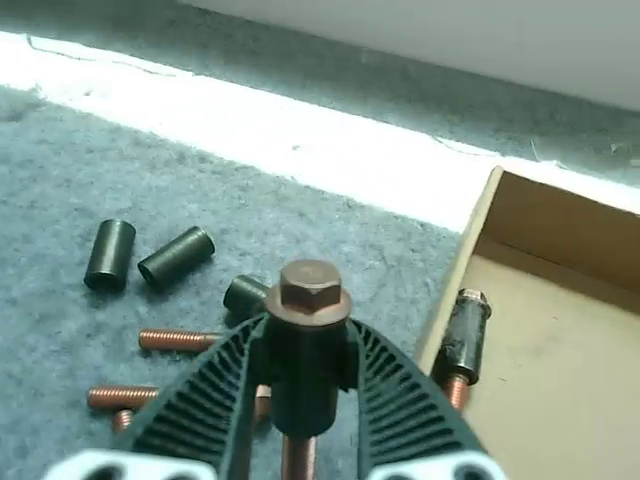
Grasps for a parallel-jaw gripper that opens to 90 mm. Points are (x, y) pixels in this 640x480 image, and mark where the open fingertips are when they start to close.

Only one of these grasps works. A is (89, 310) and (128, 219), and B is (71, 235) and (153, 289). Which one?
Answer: A

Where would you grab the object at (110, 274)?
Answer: [[77, 327], [141, 209]]

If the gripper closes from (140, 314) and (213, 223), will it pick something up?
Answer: Yes

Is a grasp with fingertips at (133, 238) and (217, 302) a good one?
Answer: No

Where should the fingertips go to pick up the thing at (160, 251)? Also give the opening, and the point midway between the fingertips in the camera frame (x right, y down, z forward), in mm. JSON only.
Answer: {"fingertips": [[155, 244], [205, 285]], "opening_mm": 39, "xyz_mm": [-77, 12, 228]}

